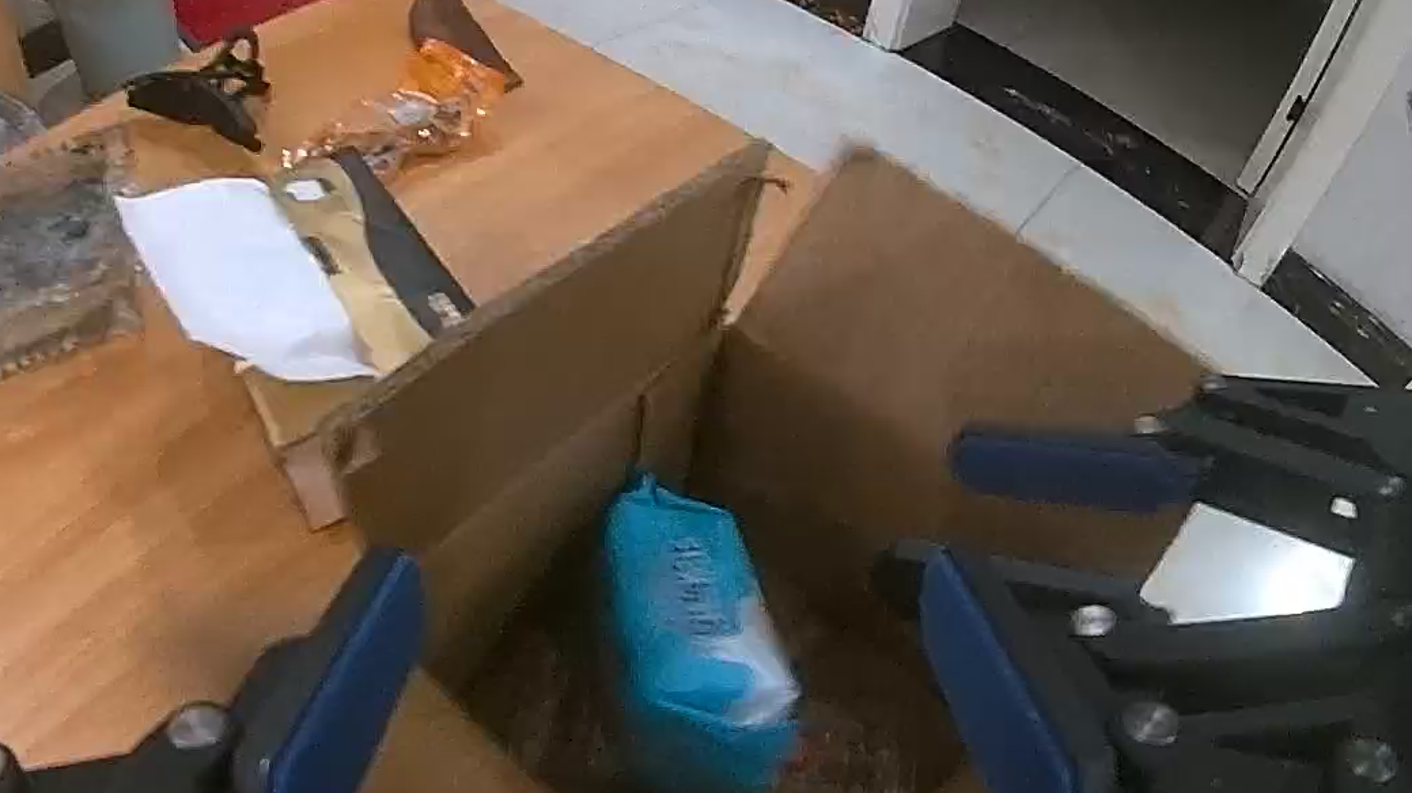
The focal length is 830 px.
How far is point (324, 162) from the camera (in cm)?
37.9
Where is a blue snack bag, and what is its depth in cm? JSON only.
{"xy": [704, 676], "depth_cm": 20.8}
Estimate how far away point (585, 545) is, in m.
0.279
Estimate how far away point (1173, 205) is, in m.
1.435
